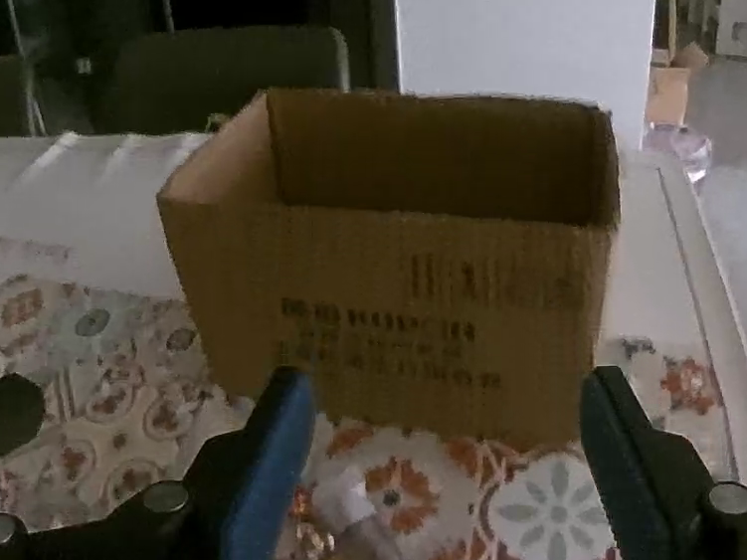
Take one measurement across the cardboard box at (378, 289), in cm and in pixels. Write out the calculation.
True size ≈ 20.5 cm
Edge pixels: (362, 419), (402, 97)
Apparent size = √((402 - 362)² + (419 - 97)²) = 324 px
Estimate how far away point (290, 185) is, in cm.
44.4
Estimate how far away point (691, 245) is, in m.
0.502
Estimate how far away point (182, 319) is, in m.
0.440
